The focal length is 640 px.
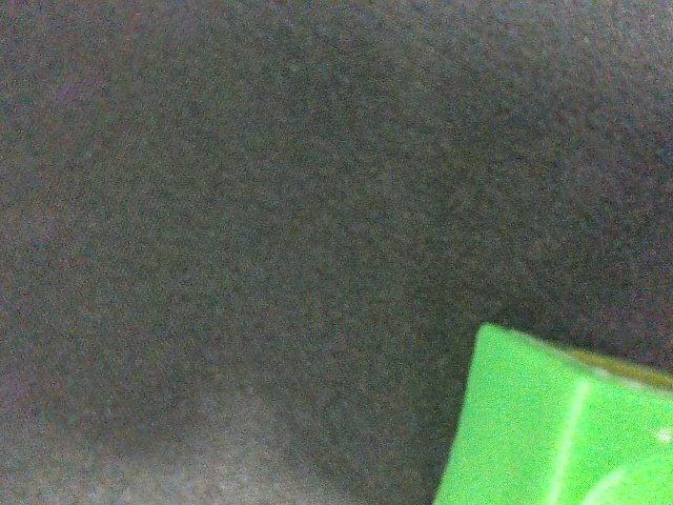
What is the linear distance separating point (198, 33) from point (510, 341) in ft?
0.195

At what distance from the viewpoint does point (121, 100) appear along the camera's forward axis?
0.299 ft

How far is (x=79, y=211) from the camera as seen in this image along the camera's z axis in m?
0.091

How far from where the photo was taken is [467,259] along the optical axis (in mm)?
90

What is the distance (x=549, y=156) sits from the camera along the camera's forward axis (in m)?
0.089

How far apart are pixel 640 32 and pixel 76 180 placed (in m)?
0.081

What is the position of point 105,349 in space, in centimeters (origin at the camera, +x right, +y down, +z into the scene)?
(-3.3, 1.4, 9.1)

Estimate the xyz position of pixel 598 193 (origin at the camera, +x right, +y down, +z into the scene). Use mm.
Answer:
(36, -8, 89)

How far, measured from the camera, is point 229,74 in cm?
9.1

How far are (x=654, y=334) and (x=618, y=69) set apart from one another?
3.7cm

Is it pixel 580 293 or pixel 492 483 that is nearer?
pixel 492 483

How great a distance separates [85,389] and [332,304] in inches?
1.46

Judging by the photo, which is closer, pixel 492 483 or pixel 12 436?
pixel 492 483

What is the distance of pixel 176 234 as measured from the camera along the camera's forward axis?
0.299 feet

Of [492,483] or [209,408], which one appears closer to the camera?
[492,483]

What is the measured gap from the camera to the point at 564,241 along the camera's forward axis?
8.9 centimetres

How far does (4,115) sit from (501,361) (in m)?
0.076

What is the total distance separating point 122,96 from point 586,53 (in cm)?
6.5

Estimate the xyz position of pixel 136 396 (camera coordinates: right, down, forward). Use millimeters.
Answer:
(-29, 20, 91)

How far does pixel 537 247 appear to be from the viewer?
89mm

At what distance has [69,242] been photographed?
0.091 metres
